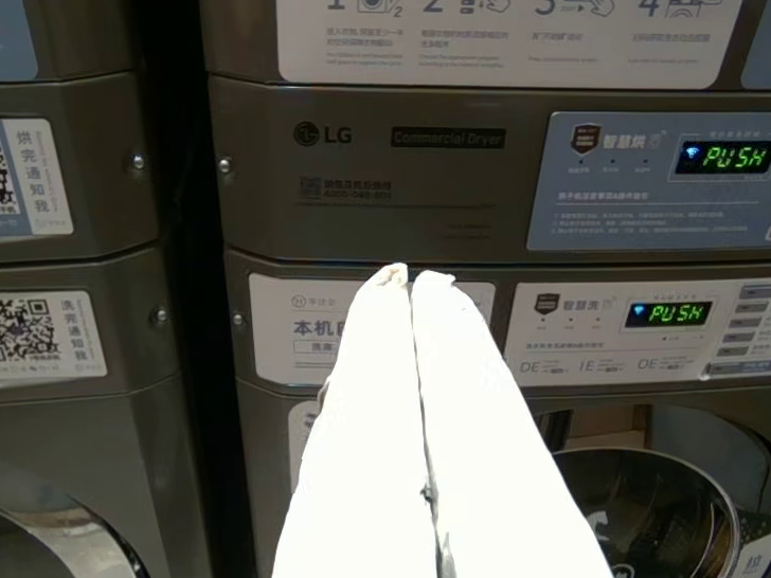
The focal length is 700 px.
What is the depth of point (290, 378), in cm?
59.7
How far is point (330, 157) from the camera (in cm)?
47.5
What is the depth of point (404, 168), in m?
0.480
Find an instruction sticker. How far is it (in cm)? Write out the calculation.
Pixel: (531, 18)
Edge pixels: (278, 20), (735, 20)
Size in pixels = 735 - 278 = 457 px
Real size ≈ 28.3 cm
Depth = focal length × real size / size in pixels = 700 × 28.3 / 457 = 43.3 cm
